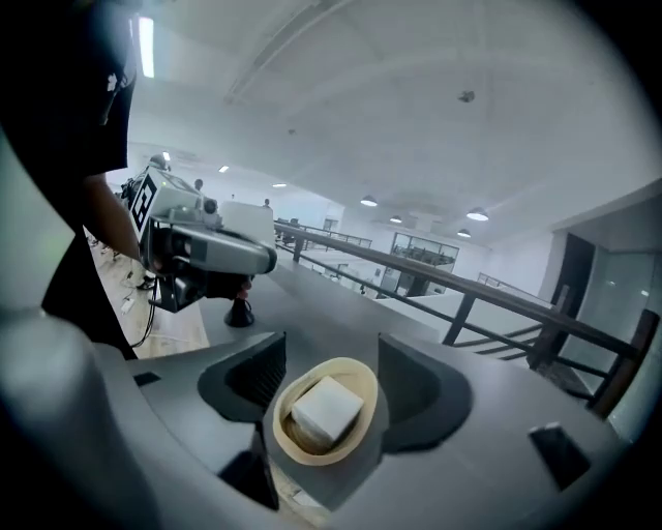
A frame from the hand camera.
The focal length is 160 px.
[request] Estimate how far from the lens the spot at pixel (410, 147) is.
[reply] Approximately 2908 millimetres.
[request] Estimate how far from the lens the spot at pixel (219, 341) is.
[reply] Approximately 361 millimetres.
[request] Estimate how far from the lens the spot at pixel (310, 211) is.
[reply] Approximately 6264 millimetres.
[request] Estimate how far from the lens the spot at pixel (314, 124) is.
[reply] Approximately 2900 millimetres.
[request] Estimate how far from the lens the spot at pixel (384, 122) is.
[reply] Approximately 2470 millimetres.
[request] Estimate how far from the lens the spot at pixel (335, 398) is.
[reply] Approximately 229 millimetres.
